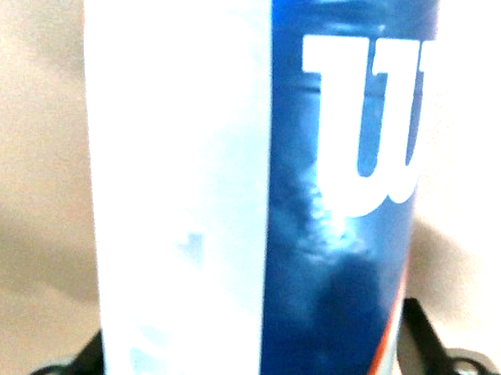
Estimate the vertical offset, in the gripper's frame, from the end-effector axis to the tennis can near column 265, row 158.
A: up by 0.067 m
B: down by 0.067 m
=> A: up by 0.067 m
